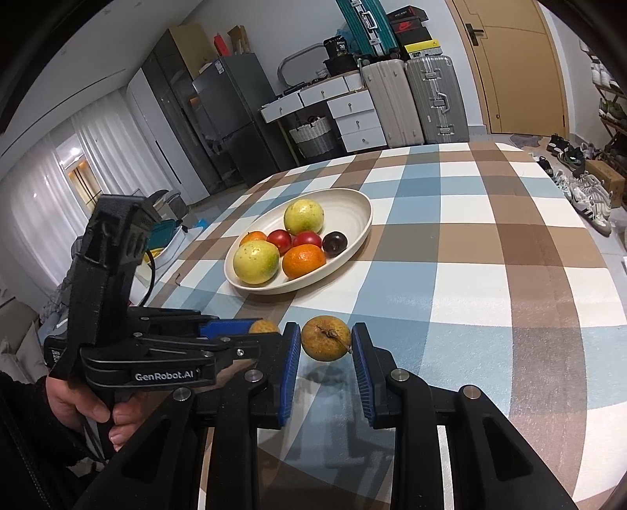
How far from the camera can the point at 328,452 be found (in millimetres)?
120

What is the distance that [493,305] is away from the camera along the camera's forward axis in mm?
149

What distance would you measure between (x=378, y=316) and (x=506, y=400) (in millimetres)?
119

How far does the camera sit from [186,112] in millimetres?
1989

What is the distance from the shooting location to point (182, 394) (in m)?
0.064

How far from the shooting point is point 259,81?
175.5 cm

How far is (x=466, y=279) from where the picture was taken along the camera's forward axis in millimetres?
177

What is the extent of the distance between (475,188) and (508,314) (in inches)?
7.97

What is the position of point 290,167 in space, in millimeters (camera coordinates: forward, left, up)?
(2244, 342, 1049)

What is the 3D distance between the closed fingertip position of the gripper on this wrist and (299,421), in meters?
0.071

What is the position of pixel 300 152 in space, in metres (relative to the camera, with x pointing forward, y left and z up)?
(1.983, 0.219, 1.084)

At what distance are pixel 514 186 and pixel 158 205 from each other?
5.381 ft

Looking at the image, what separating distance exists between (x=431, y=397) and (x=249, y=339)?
0.130m

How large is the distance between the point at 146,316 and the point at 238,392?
14.6cm

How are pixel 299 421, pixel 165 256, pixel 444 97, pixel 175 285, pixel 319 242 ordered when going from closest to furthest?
pixel 299 421 < pixel 319 242 < pixel 175 285 < pixel 165 256 < pixel 444 97

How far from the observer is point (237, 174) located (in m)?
2.588

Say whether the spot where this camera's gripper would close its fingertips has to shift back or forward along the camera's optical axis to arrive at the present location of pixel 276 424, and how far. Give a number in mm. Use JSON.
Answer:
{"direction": "back", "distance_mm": 65}

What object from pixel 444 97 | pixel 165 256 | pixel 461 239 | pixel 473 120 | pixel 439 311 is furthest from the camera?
pixel 473 120

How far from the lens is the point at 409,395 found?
0.065m

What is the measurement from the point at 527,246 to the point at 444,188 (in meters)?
0.151

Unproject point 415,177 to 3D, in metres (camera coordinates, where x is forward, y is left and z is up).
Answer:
(0.340, -0.143, 0.148)

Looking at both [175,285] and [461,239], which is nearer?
[461,239]

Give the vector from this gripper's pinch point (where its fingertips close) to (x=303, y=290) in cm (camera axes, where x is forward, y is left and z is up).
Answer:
(11.2, 2.2, 1.8)

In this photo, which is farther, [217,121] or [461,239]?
[217,121]

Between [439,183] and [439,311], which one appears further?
[439,183]

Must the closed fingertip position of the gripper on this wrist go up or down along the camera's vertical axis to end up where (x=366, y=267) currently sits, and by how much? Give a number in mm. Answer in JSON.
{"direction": "up", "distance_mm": 41}

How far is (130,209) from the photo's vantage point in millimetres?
98
